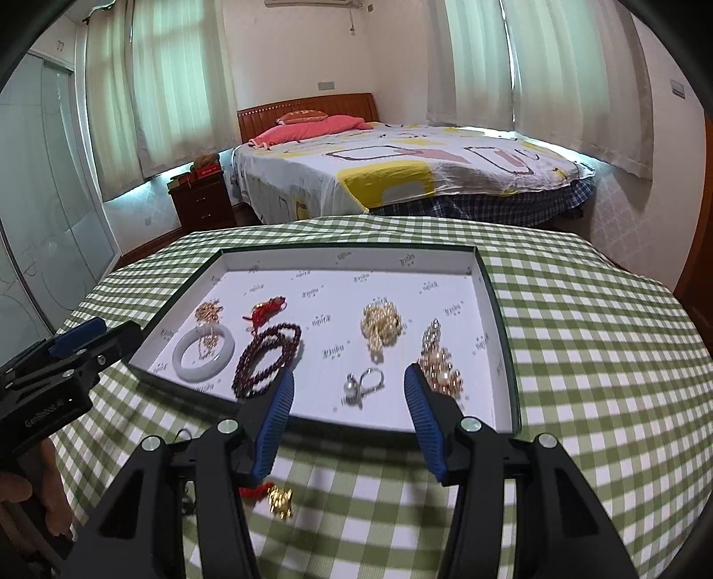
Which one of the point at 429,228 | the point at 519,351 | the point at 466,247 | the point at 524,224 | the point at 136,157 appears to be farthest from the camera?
the point at 136,157

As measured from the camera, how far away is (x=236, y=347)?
9.68 inches

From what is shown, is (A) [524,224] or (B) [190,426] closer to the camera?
(B) [190,426]

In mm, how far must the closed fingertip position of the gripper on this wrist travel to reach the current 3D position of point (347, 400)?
69

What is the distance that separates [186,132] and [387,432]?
2.547 meters

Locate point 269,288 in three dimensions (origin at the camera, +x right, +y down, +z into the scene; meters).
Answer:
(-0.091, -0.021, 0.315)

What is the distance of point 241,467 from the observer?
0.061 metres

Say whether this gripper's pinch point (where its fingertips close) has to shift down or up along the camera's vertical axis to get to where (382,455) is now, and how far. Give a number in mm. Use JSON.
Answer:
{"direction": "down", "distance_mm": 59}

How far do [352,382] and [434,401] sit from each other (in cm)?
10.2

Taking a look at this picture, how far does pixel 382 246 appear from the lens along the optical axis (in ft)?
0.980

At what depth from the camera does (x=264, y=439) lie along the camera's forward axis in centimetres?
7.3

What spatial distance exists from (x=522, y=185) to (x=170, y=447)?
3.202ft

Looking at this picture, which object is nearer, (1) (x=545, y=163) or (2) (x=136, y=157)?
(1) (x=545, y=163)

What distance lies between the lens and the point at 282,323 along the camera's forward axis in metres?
0.264

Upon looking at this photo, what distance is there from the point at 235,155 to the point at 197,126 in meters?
0.485

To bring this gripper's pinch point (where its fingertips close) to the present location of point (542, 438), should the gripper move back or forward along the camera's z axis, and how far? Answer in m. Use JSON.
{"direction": "back", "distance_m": 0.068}

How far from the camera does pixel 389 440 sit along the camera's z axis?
145mm

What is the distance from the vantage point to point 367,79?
82.89 inches

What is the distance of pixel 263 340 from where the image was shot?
24.4cm

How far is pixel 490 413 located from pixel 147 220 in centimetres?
274.6

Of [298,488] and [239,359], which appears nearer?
[298,488]

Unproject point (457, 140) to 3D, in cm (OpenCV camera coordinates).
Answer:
(48.3, -72.3, 95.9)

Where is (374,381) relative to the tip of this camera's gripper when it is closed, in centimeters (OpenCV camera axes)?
(2.0, 2.0, 7.1)

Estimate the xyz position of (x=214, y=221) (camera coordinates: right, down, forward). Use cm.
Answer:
(-107.0, -68.6, 193.9)

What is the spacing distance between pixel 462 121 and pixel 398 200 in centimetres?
153.0

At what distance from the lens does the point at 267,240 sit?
43.5 centimetres

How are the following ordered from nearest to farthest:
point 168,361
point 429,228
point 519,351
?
point 519,351, point 168,361, point 429,228
